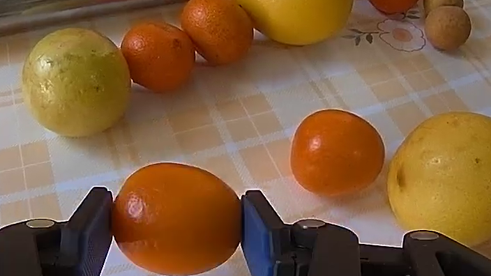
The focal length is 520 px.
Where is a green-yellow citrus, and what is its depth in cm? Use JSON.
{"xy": [77, 81], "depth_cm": 21.1}
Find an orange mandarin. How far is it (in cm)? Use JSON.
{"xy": [176, 217], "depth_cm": 13.5}
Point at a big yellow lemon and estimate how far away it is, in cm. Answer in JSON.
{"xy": [457, 178], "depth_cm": 16.3}
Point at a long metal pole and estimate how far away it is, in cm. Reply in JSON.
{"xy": [58, 10], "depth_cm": 27.6}
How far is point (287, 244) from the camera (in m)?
0.108
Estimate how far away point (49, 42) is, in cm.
21.7
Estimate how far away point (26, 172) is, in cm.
21.8
